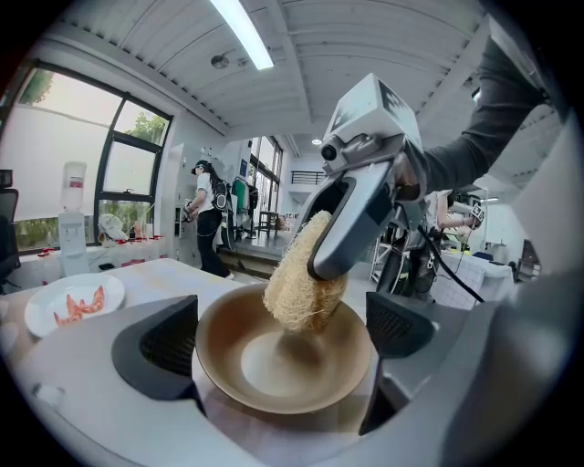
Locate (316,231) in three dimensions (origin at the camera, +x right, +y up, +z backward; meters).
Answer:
(0.025, 0.000, -0.126)

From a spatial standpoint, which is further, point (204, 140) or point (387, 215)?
point (204, 140)

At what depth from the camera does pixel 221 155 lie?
2690mm

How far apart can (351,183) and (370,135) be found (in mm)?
62

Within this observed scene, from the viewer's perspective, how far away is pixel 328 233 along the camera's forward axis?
0.385 feet

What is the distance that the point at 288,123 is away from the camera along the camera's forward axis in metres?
2.255

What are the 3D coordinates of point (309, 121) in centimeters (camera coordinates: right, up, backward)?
(37.6, 195.8, -206.2)

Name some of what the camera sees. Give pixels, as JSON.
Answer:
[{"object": "shallow round brown bowl", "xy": [273, 365]}]

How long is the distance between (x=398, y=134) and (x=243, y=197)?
10.670 feet

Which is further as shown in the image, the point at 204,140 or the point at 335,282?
the point at 204,140

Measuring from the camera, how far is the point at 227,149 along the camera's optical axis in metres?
2.833

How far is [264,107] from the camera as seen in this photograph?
1.984 metres

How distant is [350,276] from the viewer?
7.270ft

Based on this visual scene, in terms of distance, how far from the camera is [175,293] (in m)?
0.155

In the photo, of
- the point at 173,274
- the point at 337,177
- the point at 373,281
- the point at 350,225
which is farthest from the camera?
the point at 373,281

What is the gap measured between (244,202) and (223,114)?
6.485 ft

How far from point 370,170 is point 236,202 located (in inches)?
116.07

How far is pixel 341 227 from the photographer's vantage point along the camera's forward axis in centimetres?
11.2
